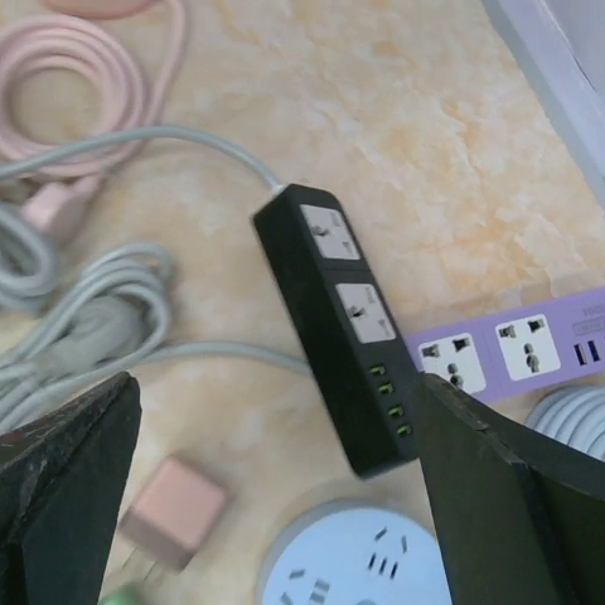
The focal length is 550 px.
- In a list sorted by decreasing x-coordinate, would an object exactly at the image centre come after or before the purple power strip near (x=507, y=353)?
- after
- If the robot visits the black power strip near (x=335, y=305) first and then the purple power strip near (x=507, y=353), which way does it travel between them, left or right?
- right
